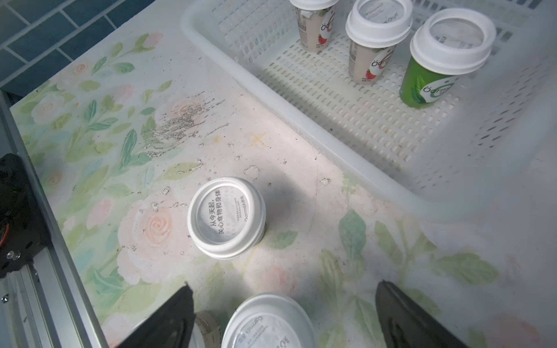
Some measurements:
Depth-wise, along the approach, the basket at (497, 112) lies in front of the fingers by 13.5 centimetres.
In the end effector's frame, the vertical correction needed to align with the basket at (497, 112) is 5.8 centimetres up.
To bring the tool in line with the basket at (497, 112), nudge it right.
